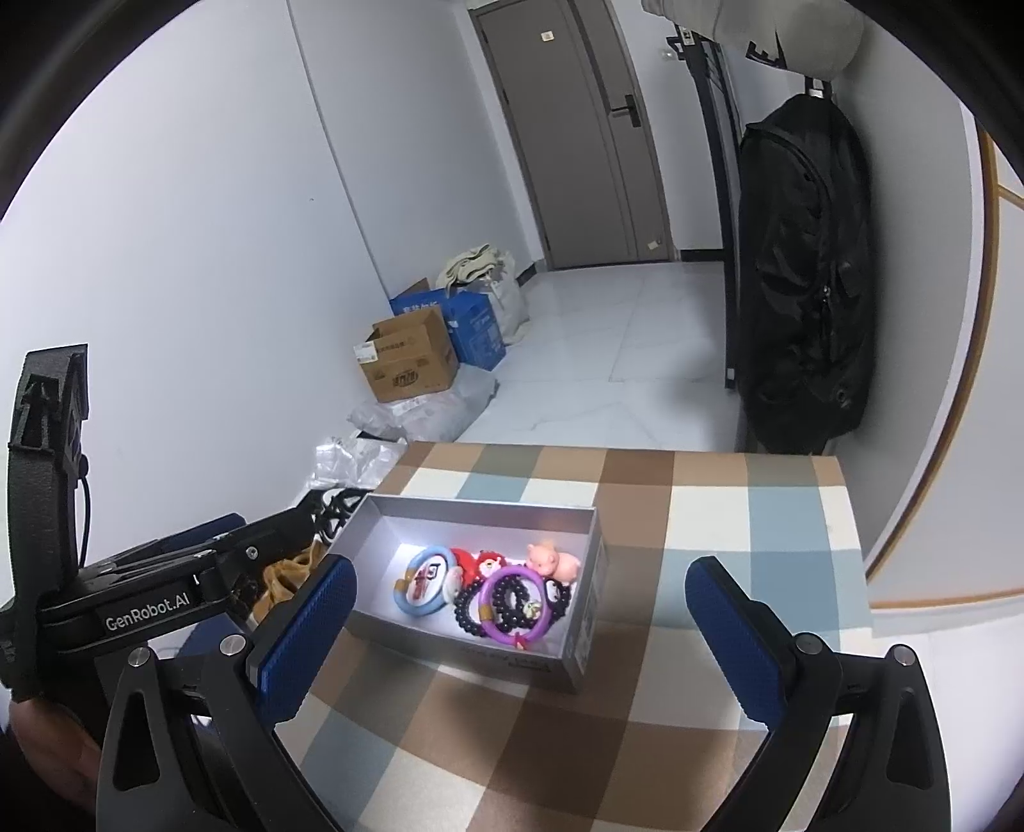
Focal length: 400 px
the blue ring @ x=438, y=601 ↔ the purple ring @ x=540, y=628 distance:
7.7 centimetres
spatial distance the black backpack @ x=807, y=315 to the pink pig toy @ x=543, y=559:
36.3 centimetres
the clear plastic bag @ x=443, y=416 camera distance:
112.9 centimetres
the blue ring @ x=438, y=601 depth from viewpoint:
25.6 centimetres
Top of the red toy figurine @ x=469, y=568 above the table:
2.3 centimetres
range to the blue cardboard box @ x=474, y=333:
135.1 centimetres
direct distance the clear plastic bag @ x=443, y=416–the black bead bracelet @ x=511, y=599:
92.8 centimetres
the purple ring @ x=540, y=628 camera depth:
22.3 centimetres
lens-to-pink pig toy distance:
23.9 centimetres
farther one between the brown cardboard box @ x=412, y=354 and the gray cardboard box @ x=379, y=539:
the brown cardboard box
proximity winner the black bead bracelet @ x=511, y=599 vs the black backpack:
the black bead bracelet
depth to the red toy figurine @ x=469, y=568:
28.1 centimetres
